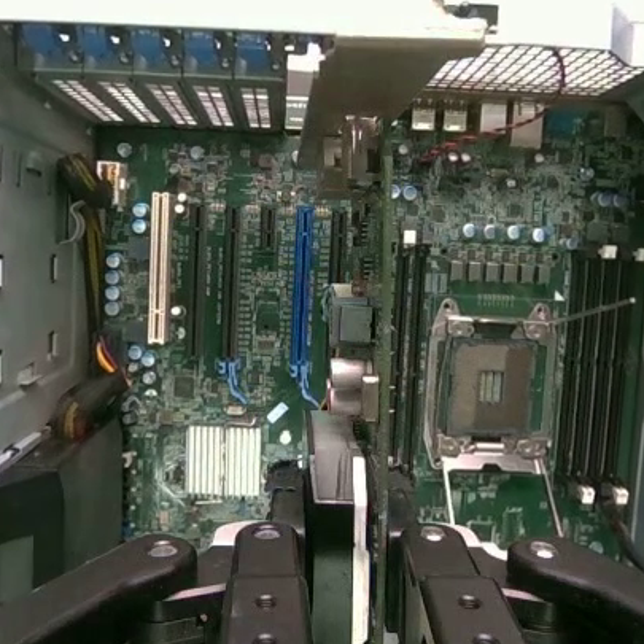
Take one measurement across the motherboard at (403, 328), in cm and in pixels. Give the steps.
Actual size ≈ 31.6 cm
Edge pixels: (109, 324), (640, 332)
Apparent size = √((640 − 109)² + (332 − 324)²) = 531 px
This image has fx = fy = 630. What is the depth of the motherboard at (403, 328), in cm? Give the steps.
Depth = focal length × actual size / apparent size = 630 × 31.6 / 531 = 37.5 cm
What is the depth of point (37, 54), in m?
0.248
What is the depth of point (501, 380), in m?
0.374
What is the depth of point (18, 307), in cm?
26.8
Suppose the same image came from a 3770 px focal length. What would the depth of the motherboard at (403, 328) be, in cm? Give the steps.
Depth = focal length × actual size / apparent size = 3770 × 31.6 / 531 = 224.4 cm
